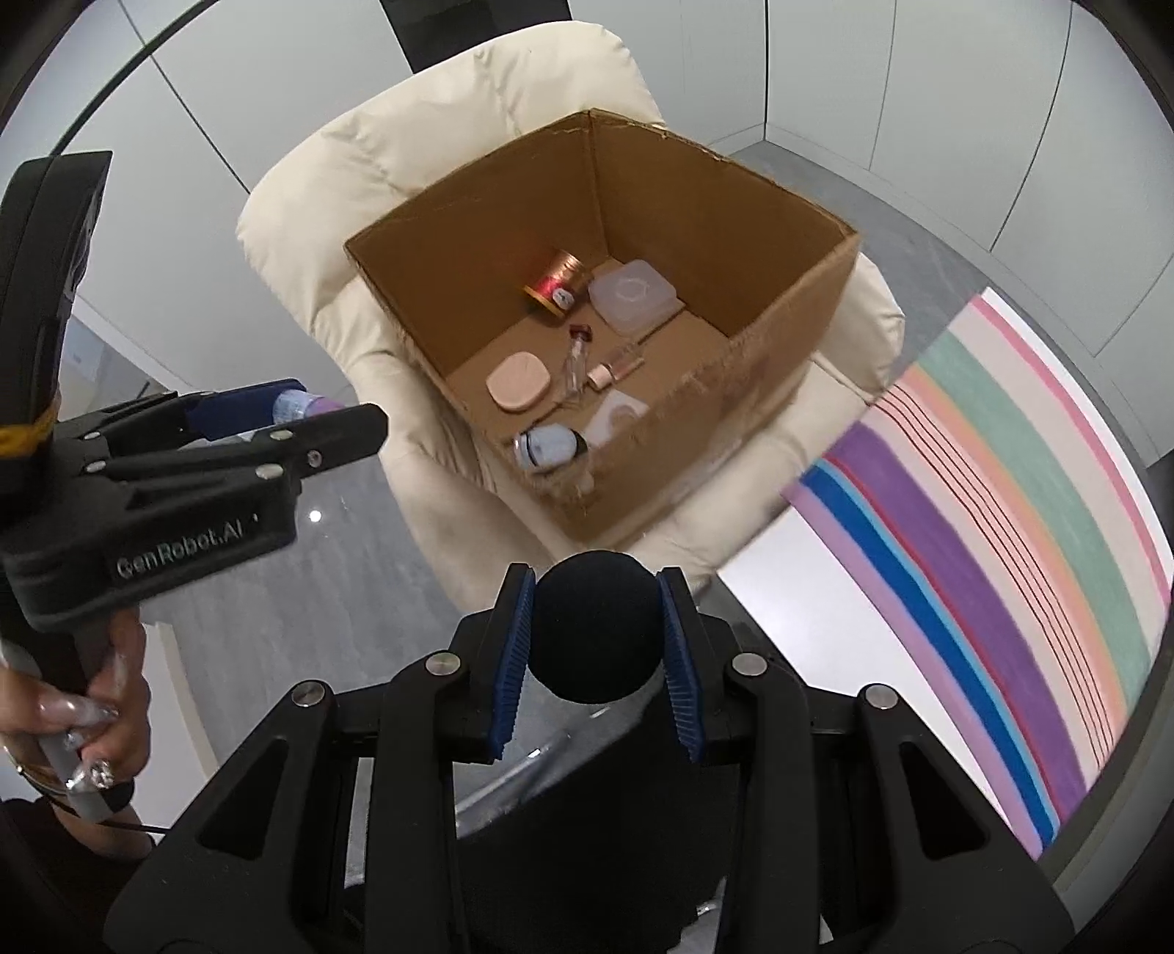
the round black sponge is the destination; in depth from the camera, the peach puff goes closer
The way the peach puff must go, vertically in the frame, to land at the round black sponge is down.
